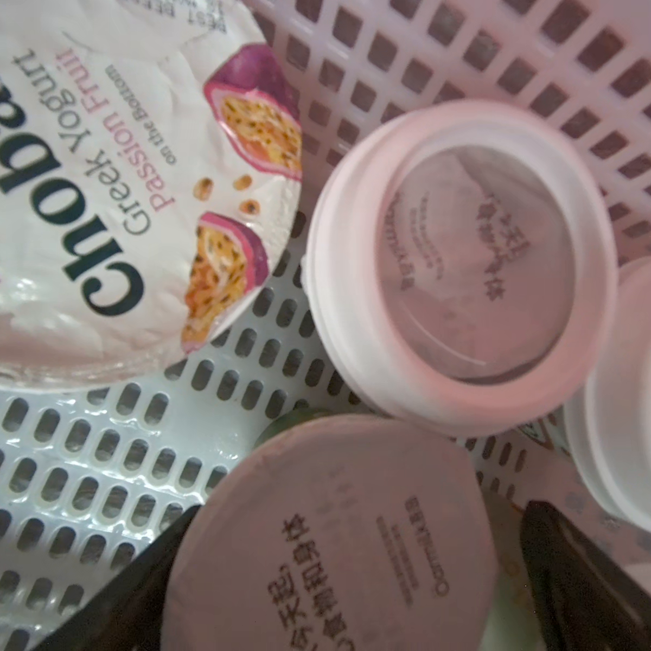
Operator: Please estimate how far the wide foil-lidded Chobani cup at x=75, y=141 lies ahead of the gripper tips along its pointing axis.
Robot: That'd be 2.2 centimeters.
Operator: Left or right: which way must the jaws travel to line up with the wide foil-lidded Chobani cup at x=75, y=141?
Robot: Left!
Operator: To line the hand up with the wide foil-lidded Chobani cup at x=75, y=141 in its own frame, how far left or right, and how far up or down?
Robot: Move the gripper 6.2 centimeters left and 8.5 centimeters up.
